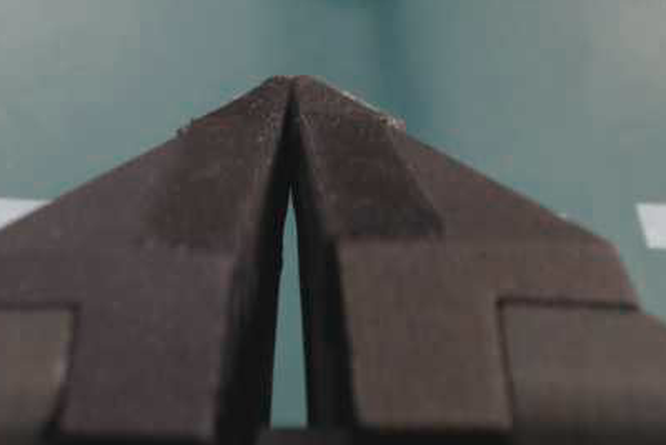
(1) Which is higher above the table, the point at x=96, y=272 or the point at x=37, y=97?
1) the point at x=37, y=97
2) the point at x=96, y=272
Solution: 2
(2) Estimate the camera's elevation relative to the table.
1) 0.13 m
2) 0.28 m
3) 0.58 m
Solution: 2
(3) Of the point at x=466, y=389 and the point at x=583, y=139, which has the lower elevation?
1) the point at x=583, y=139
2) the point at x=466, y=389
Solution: 1
